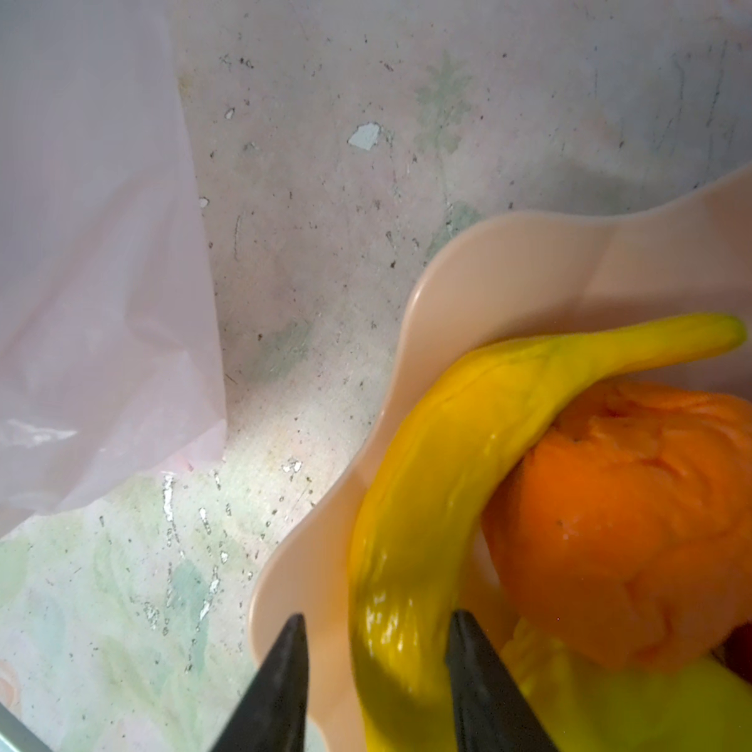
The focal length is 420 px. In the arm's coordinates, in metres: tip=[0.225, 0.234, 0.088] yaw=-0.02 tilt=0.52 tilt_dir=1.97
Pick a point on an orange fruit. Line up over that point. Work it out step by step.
Orange fruit: at (641, 521)
Where the gripper would land: (368, 632)
Gap right in the image ≈ 0.054 m
Gap up in the image ≈ 0.027 m
Image right, in the arm's axes = (cos(yaw), sin(yaw)) = (cos(-0.02), sin(-0.02)) = (1.000, -0.020)
Image up, in the arm's axes = (-sin(yaw), cos(yaw)) = (0.020, 1.000)
Move = gap right × image right + gap up × image up = 0.054 × (1.000, -0.020) + 0.027 × (0.020, 1.000) = (0.055, 0.026) m
New position = tip + move = (0.225, 0.234) + (0.055, 0.026) = (0.280, 0.260) m
Length of the move = √(0.055² + 0.026²) = 0.061 m
Lined up before moving (within 0.02 m)? 0.061 ≥ 0.02, so no
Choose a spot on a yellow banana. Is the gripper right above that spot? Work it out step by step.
Yellow banana: at (445, 442)
Where the gripper would land: (368, 632)
Gap right in the image ≈ 0.017 m
Gap up in the image ≈ 0.039 m
Image right, in the arm's axes = (cos(yaw), sin(yaw)) = (cos(-0.02), sin(-0.02)) = (1.000, -0.020)
Image up, in the arm's axes = (-sin(yaw), cos(yaw)) = (0.020, 1.000)
Move = gap right × image right + gap up × image up = 0.017 × (1.000, -0.020) + 0.039 × (0.020, 1.000) = (0.018, 0.039) m
New position = tip + move = (0.225, 0.234) + (0.018, 0.039) = (0.243, 0.273) m
Length of the move = √(0.018² + 0.039²) = 0.043 m
Lined up (within 0.02 m)? 0.043 ≥ 0.02, so no
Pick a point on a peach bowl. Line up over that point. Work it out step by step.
Peach bowl: at (511, 261)
Where the gripper would land: (368, 632)
Gap right in the image ≈ 0.032 m
Gap up in the image ≈ 0.079 m
Image right, in the arm's axes = (cos(yaw), sin(yaw)) = (cos(-0.02), sin(-0.02)) = (1.000, -0.020)
Image up, in the arm's axes = (-sin(yaw), cos(yaw)) = (0.020, 1.000)
Move = gap right × image right + gap up × image up = 0.032 × (1.000, -0.020) + 0.079 × (0.020, 1.000) = (0.034, 0.078) m
New position = tip + move = (0.225, 0.234) + (0.034, 0.078) = (0.259, 0.312) m
Length of the move = √(0.034² + 0.078²) = 0.085 m
Lined up before moving (within 0.02 m)? 0.085 ≥ 0.02, so no
